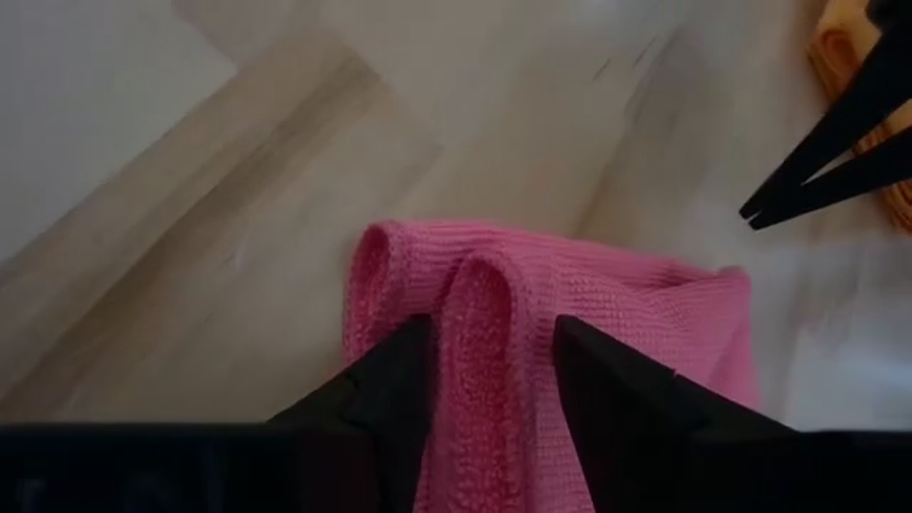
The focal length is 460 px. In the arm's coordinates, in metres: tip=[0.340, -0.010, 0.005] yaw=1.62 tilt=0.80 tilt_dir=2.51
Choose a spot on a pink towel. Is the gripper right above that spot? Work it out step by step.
Pink towel: pixel (485, 308)
Spot straight below the gripper: (502, 342)
Error right in the image ≈ -0.007 m
Error up in the image ≈ 0.007 m
Image right, in the arm's axes = (cos(yaw), sin(yaw)) = (cos(1.62), sin(1.62)) = (-0.049, 0.999)
Image up, in the arm's axes = (-sin(yaw), cos(yaw)) = (-0.999, -0.049)
Move = error right * image right + error up * image up = -0.007 * (-0.049, 0.999) + 0.007 * (-0.999, -0.049) = (-0.007, -0.007) m
Target = tip + move = (0.340, -0.010) + (-0.007, -0.007) = (0.333, -0.017) m
Distance to move = sqrt((-0.007)^2 + (-0.007)^2) = 0.010 m
Lined up (within 0.02 m)? 0.010 < 0.02, so yes
